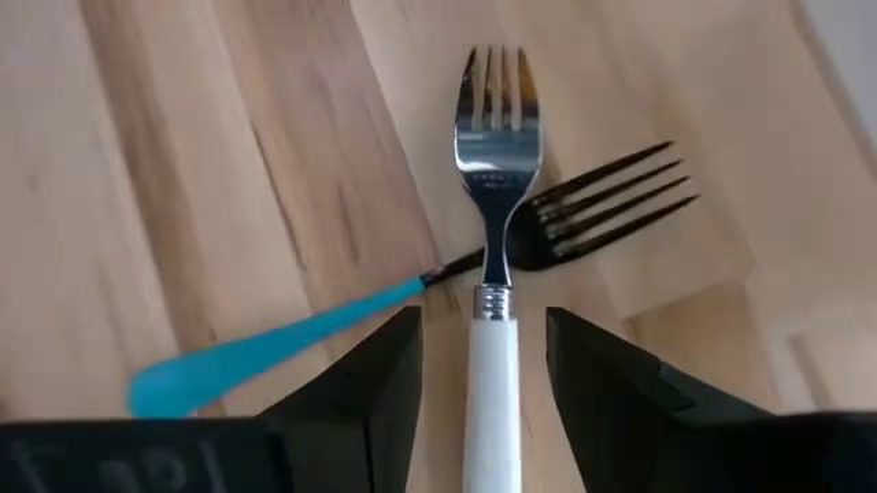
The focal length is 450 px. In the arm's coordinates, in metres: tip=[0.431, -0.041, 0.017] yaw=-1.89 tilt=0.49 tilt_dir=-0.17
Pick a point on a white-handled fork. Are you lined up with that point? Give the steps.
White-handled fork: at (492, 370)
Where the gripper would land: (487, 321)
Offset right in the image: about 0.001 m
Offset up in the image: about -0.013 m
Image right, in the arm's axes = (cos(yaw), sin(yaw)) = (cos(-1.89), sin(-1.89)) = (-0.314, -0.949)
Image up, in the arm's axes = (-sin(yaw), cos(yaw)) = (0.949, -0.314)
Move = offset right * image right + offset up * image up = 0.001 * (-0.314, -0.949) + (-0.013) * (0.949, -0.314) = (-0.013, 0.003) m
Target = tip + move = (0.431, -0.041) + (-0.013, 0.003) = (0.418, -0.038) m
Length of the move = sqrt((-0.013)^2 + 0.003^2) = 0.013 m
Lined up (within 0.02 m)? 0.013 < 0.02, so yes
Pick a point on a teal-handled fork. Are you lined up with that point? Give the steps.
Teal-handled fork: at (273, 352)
Where the gripper would land: (487, 321)
Offset right in the image: about -0.065 m
Offset up in the image: about -0.010 m
Image right, in the arm's axes = (cos(yaw), sin(yaw)) = (cos(-1.89), sin(-1.89)) = (-0.314, -0.949)
Image up, in the arm's axes = (-sin(yaw), cos(yaw)) = (0.949, -0.314)
Move = offset right * image right + offset up * image up = -0.065 * (-0.314, -0.949) + (-0.010) * (0.949, -0.314) = (0.011, 0.065) m
Target = tip + move = (0.431, -0.041) + (0.011, 0.065) = (0.442, 0.024) m
Length of the move = sqrt(0.011^2 + 0.065^2) = 0.066 m
Lined up (within 0.02 m)? 0.066 >= 0.02, so no
